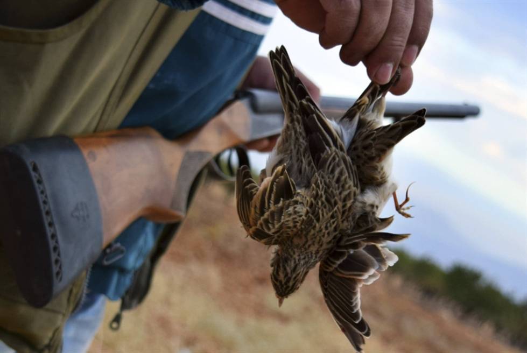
What is the distance between the camera and the wooden gun stock at column 154, row 167? Reply in plain English.
Answer:
I'd say 1.256m.
How far does the camera sit from the gun barrel at column 343, row 105? Reply in plain English.
Answer:
1.537m.
the camera and the spot at column 286, row 261 less than 2m apart? True or false?
Answer:
True
how far is the gun barrel at column 343, row 105 from the wooden gun stock at column 154, row 167 in real life
Reply in plain English.
Answer:
~0.417m
What depth would a depth sensor at the camera report for the spot at column 146, row 168? Reply in plain English.
Answer:
The spot at column 146, row 168 sits about 1.237m away.
